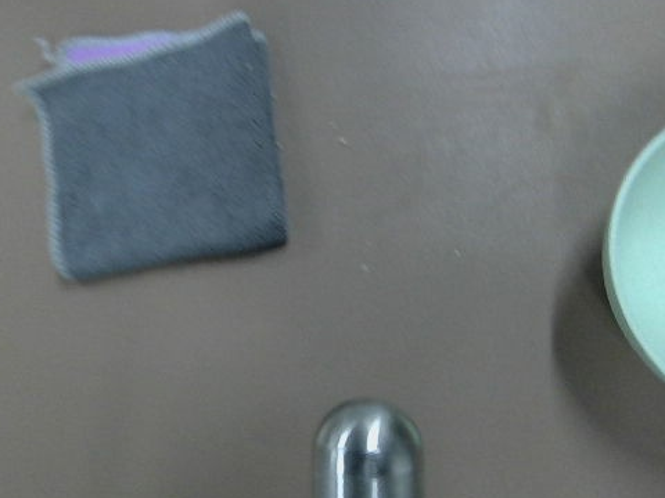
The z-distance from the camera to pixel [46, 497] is 31.2 centimeters.
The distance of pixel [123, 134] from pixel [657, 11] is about 28.5 centimeters.
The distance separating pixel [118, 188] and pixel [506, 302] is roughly 20.4 centimeters.
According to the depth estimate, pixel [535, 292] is 31.3 centimeters from the camera.
